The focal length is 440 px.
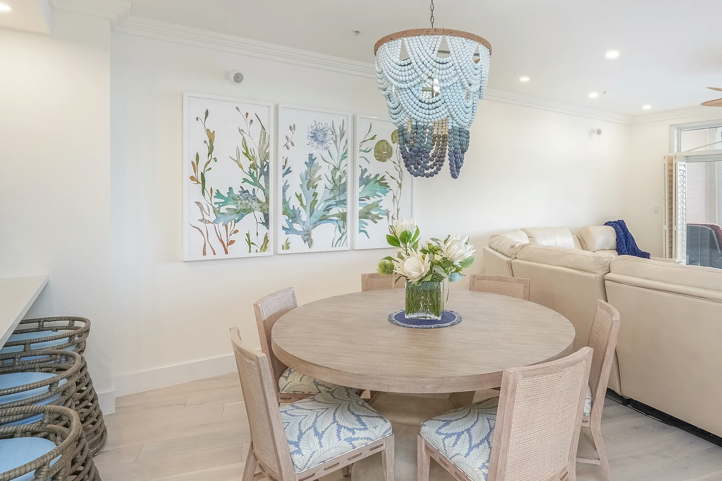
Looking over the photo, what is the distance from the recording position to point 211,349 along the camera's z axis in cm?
362

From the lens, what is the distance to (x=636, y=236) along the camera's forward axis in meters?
5.90

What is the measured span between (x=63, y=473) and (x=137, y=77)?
2580 millimetres

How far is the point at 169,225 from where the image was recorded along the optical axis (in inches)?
134

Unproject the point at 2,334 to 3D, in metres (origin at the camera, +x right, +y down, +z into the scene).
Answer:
(-1.21, 0.31, 1.77)

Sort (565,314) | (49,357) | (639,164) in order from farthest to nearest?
(639,164) → (565,314) → (49,357)

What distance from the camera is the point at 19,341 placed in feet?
7.73

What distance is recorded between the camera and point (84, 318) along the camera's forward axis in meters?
2.80

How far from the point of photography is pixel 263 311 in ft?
7.55

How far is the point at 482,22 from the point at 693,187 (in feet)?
15.1

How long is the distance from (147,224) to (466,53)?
2482mm

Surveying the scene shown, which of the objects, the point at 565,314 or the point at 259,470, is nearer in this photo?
the point at 259,470

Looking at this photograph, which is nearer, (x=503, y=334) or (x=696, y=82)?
(x=503, y=334)

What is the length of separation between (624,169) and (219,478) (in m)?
6.17

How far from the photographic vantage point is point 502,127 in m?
4.79

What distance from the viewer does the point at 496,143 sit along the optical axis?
188 inches

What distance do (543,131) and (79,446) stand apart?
5.05 metres

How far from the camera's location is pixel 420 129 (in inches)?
95.2

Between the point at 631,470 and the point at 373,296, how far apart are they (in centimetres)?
160

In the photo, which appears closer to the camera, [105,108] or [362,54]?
[105,108]

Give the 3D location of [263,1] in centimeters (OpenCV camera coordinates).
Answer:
(-59, -150, 274)

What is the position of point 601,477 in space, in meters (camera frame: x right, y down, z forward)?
(1.17, 1.13, 2.12)

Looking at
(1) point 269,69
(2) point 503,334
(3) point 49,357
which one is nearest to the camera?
(2) point 503,334
